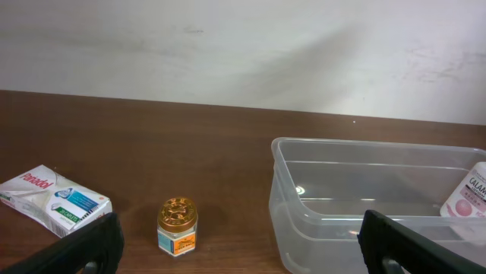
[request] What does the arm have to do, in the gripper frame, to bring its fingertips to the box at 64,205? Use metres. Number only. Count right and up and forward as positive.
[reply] -0.188, -0.105, 0.128
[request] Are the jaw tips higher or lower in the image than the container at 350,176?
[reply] lower
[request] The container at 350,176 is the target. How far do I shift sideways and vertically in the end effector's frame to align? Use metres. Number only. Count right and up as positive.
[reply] 0.150, -0.130
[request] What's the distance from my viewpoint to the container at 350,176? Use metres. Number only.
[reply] 0.348
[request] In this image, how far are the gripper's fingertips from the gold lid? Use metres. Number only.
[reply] 0.169
